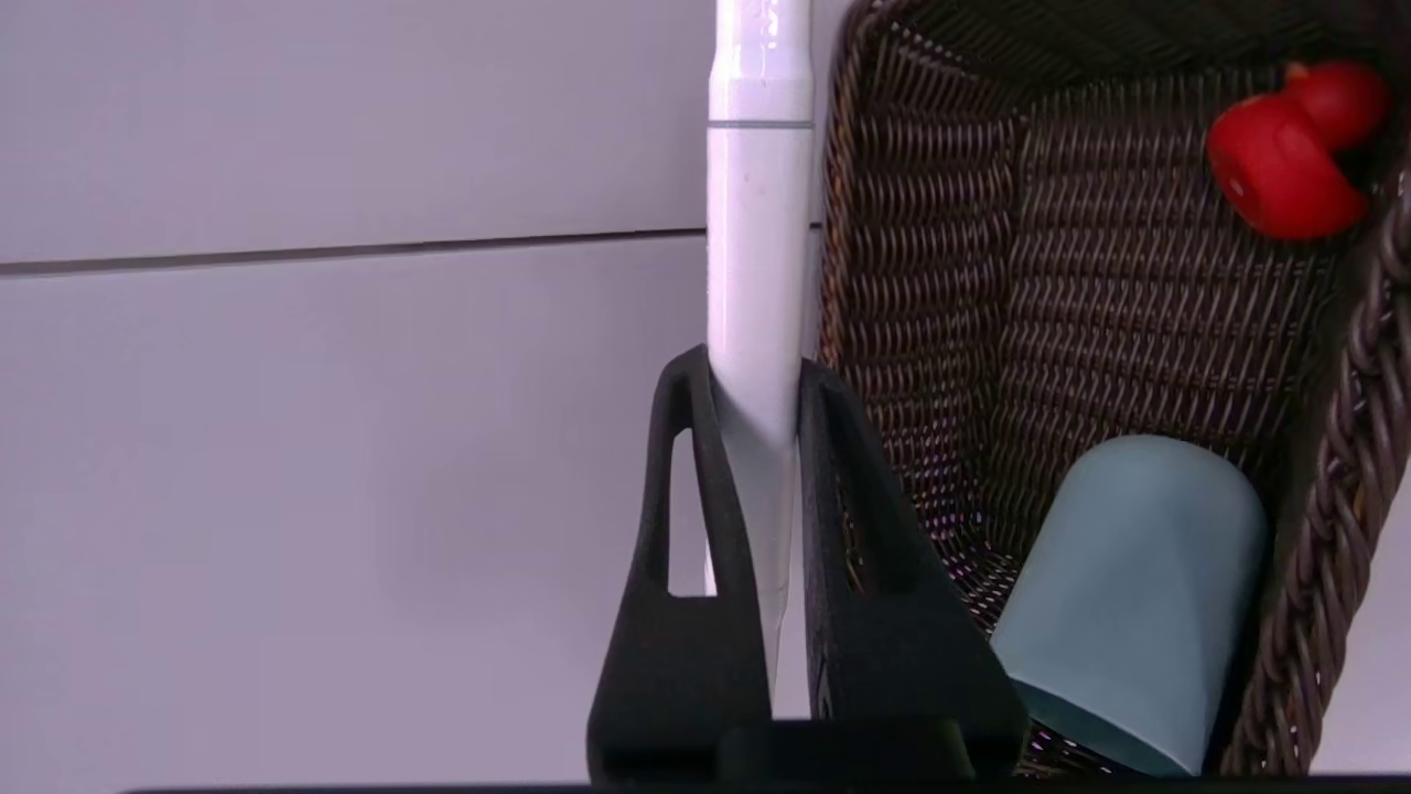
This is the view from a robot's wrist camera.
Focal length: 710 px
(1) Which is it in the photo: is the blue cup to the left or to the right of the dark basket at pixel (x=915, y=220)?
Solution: right
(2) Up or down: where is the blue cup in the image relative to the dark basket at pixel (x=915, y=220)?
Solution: down
